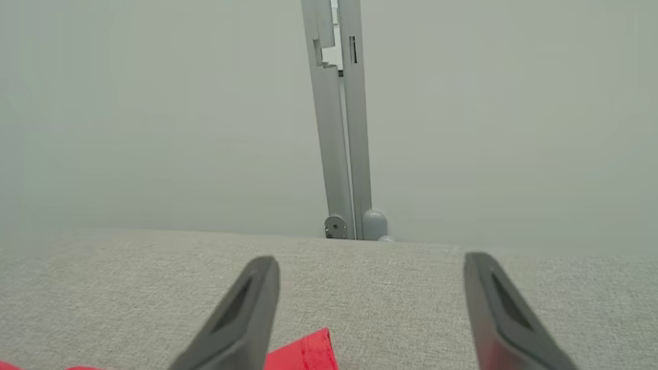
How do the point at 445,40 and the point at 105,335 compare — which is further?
the point at 445,40

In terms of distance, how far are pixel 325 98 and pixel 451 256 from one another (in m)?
0.368

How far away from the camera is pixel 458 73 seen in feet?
2.071

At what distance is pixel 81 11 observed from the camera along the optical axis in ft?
2.409

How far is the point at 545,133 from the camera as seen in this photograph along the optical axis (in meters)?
0.628

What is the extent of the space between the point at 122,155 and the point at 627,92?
2.516 ft

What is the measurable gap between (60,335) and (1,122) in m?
0.700

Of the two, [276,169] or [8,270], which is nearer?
[8,270]

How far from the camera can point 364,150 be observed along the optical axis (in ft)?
2.335

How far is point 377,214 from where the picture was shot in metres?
0.749

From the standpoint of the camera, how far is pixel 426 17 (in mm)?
616

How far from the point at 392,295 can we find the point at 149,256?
231mm

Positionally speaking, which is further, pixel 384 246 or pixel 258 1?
pixel 258 1

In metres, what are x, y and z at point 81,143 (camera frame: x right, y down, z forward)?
(-0.425, -0.070, 0.838)

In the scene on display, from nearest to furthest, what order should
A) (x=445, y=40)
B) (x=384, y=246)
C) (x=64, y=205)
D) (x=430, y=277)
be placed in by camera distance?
1. (x=430, y=277)
2. (x=384, y=246)
3. (x=445, y=40)
4. (x=64, y=205)

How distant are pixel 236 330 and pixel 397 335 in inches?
9.07

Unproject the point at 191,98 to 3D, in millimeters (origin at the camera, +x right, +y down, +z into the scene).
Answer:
(-209, -130, 743)

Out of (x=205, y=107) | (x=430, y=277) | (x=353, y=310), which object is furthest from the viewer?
(x=205, y=107)

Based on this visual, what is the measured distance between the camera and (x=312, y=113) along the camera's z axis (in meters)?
0.701

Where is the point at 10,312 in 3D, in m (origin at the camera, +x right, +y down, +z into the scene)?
(-0.247, 0.099, 0.363)

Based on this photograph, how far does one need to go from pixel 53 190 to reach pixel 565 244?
0.898 m

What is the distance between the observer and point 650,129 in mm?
587

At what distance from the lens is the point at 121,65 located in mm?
753
